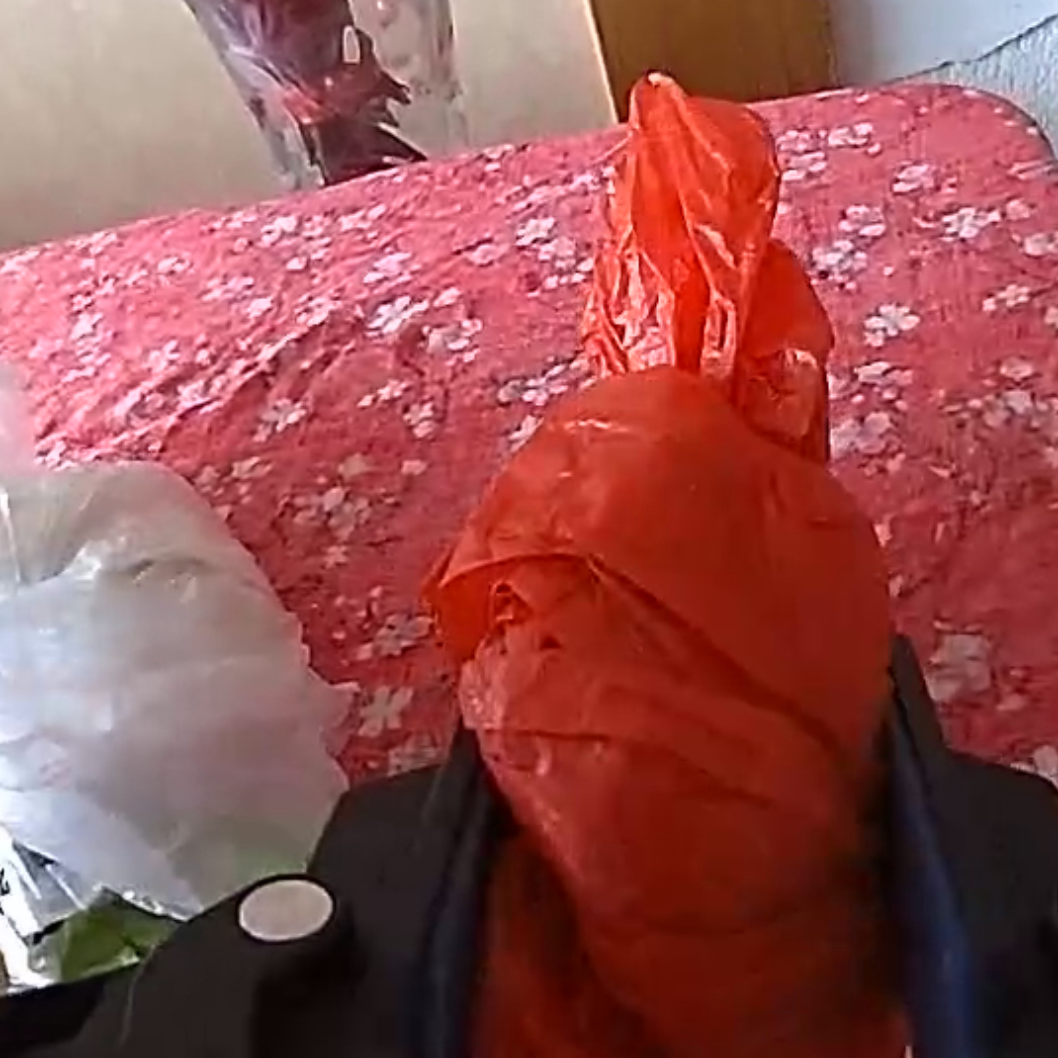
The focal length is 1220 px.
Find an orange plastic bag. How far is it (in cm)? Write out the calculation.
Pixel: (663, 598)
Endpoints: (477, 736), (874, 743)
Size in the image = √((874 - 477)² + (743 - 736)²) = 397 px
Actual size ≈ 3.3 cm
Distance from the camera = focal length · actual size / size in the image = 1220 · 3.3 / 397 = 10.1 cm
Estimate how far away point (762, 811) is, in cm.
8.9
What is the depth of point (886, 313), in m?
0.250
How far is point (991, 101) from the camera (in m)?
0.312
